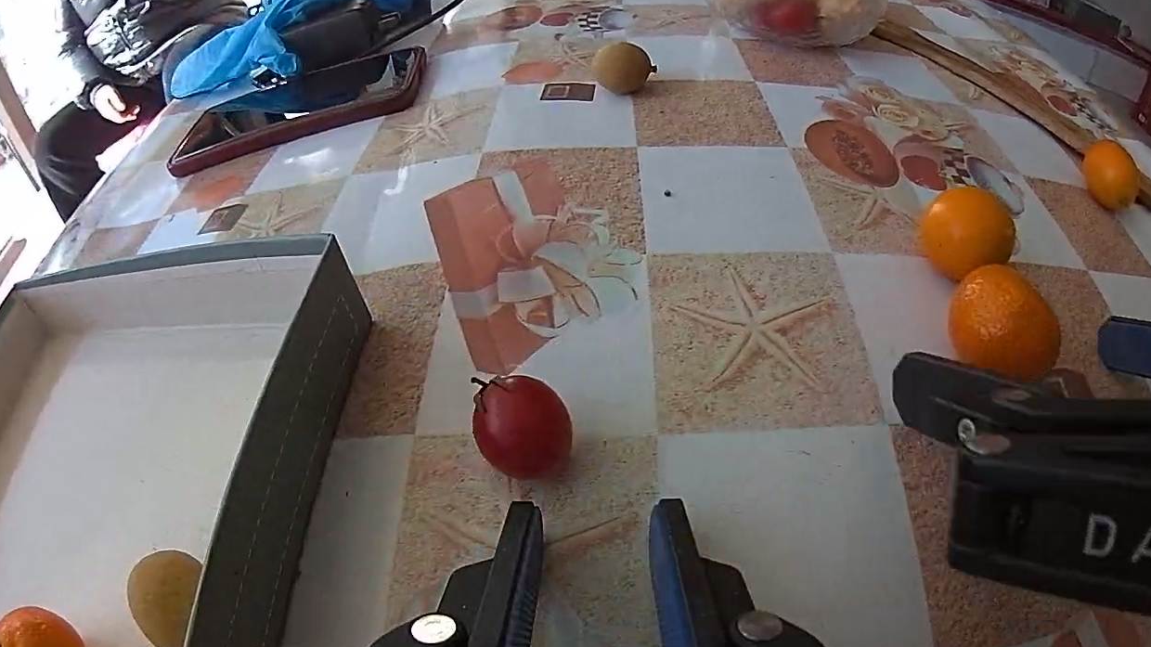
the small red fruit width ... 2 centimetres
Euclidean the small red fruit at [523, 427]–the white tray at [171, 302] ... 15 centimetres
more distant: the white tray or the small red fruit ... the white tray
